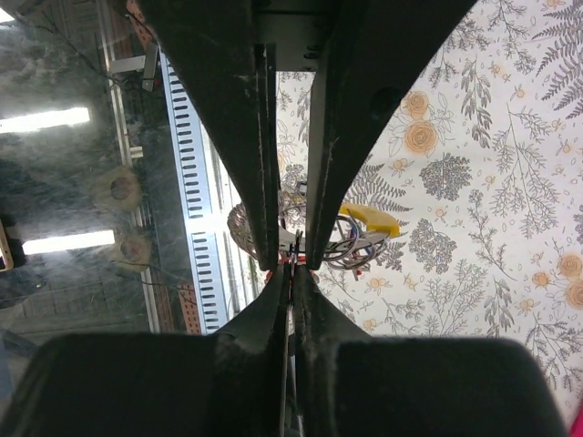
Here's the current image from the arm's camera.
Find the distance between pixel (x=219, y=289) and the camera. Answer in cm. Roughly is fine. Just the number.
49
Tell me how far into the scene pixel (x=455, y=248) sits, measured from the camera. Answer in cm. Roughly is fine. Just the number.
46
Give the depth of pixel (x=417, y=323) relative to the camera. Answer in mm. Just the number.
472
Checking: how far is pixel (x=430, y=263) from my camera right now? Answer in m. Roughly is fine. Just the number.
0.46
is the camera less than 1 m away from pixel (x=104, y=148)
yep
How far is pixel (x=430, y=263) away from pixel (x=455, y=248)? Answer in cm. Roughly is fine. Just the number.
4
